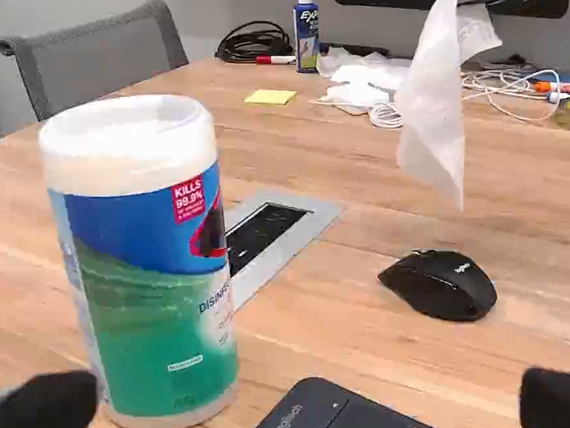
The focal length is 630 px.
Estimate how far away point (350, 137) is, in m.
0.966
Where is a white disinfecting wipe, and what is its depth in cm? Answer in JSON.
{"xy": [436, 102], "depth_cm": 49.0}
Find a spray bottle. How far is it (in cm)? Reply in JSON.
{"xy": [308, 27], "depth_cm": 128.4}
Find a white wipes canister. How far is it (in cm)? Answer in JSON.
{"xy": [147, 264], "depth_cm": 37.3}
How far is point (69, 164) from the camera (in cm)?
34.7
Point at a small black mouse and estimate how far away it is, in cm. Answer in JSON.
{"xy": [439, 282], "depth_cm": 53.6}
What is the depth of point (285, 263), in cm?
63.1
